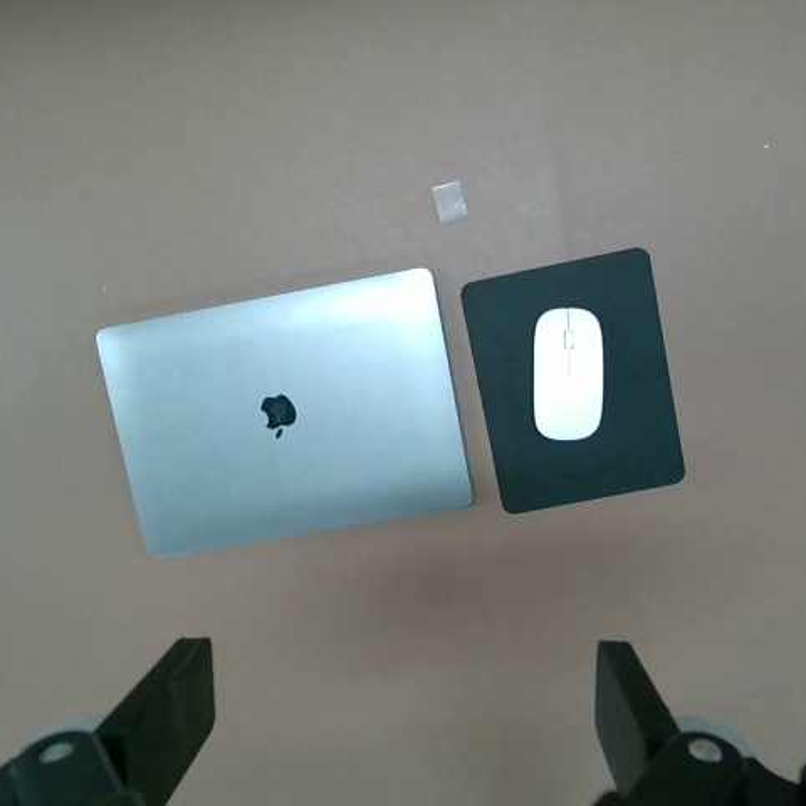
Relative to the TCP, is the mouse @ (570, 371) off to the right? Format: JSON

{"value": true}

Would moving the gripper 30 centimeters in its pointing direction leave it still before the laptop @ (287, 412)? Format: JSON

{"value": true}

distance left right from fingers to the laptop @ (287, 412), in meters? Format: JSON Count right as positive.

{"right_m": -0.129}

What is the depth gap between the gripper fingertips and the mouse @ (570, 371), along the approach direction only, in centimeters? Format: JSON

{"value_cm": 40.2}

